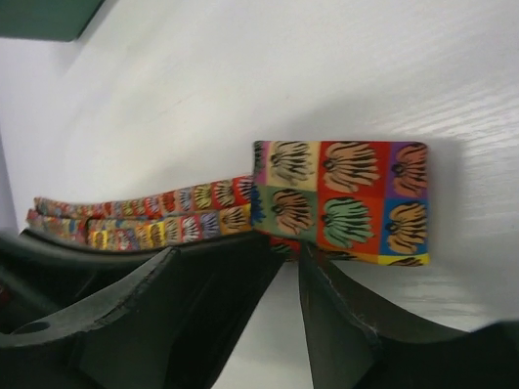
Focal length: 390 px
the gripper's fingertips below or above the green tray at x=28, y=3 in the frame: below
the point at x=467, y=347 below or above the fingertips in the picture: below
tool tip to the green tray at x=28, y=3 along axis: 23.5 cm
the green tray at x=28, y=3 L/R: left
